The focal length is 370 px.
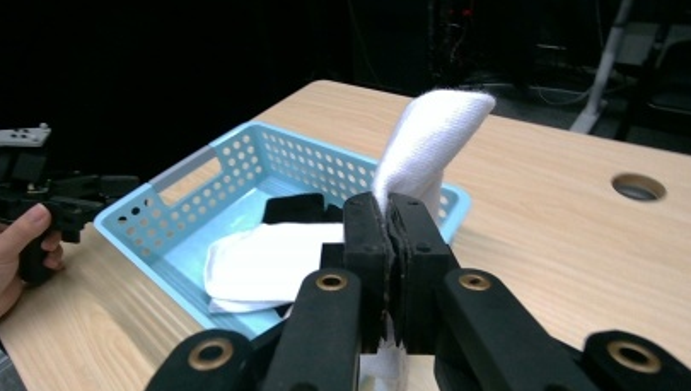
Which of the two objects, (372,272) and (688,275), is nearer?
(372,272)

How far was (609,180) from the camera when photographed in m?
0.415

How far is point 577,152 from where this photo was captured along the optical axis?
0.460m

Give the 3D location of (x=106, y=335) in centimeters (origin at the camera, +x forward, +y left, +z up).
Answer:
(35.2, 22.8, -13.4)

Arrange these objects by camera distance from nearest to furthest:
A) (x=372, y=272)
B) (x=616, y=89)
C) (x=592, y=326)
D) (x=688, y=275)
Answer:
(x=372, y=272), (x=592, y=326), (x=688, y=275), (x=616, y=89)

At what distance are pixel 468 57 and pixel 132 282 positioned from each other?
1.998 meters

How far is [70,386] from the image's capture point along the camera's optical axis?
0.317 m

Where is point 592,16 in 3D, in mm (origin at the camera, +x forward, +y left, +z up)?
(1647, -1107, 802)

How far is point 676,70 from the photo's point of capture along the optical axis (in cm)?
95.3

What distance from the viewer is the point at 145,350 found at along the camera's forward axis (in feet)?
1.094

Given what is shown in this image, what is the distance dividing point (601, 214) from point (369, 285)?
39.8cm

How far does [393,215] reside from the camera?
0.099 m

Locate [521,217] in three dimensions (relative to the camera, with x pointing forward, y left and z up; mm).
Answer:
(391, -186, -24)

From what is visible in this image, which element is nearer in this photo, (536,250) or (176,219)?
(536,250)

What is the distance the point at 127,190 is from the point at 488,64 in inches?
76.90

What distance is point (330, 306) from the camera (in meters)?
0.063

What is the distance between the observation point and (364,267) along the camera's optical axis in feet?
0.256

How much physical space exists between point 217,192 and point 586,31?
6.345 feet

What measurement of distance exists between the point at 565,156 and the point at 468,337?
479 millimetres

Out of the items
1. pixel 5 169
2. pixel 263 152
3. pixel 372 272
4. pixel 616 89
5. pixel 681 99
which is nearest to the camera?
pixel 372 272

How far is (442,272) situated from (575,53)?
2.154 meters

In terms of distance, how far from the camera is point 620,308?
0.302m

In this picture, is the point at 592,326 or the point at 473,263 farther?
the point at 473,263
